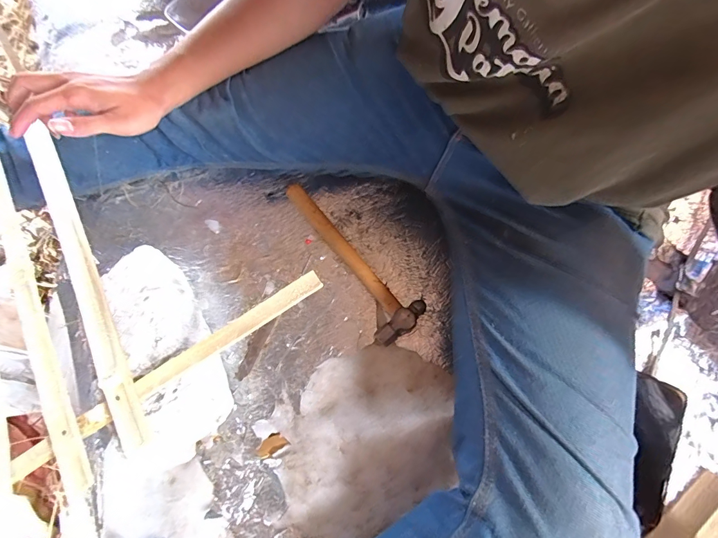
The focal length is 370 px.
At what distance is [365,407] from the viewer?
463mm

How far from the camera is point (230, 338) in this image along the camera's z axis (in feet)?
1.312

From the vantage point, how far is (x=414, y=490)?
1.411 feet

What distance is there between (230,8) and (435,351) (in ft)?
1.555

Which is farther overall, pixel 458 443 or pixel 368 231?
pixel 368 231

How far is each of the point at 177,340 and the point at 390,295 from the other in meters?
0.263

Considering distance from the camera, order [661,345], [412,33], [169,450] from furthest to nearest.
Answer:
1. [661,345]
2. [169,450]
3. [412,33]

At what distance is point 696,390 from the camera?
44.7cm

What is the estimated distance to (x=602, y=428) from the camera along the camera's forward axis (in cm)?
30.4

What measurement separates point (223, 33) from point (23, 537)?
118.4cm

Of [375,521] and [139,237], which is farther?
[139,237]

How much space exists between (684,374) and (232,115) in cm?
64.6

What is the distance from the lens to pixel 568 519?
0.284 meters

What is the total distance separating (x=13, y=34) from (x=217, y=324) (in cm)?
147.4

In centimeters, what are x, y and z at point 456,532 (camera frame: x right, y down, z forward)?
(8.5, 23.1, 32.1)

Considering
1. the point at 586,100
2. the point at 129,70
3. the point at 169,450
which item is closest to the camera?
the point at 586,100

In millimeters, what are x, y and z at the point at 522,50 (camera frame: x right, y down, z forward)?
(108, -145, 243)

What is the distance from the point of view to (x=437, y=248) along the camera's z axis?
523 mm

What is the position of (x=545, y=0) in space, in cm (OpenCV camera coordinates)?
(10.8, -15.6, 21.3)

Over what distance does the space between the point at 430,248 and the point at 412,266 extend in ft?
0.125

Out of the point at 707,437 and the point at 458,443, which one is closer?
the point at 458,443

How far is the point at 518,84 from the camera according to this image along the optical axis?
0.290 metres

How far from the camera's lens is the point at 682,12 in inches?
6.93
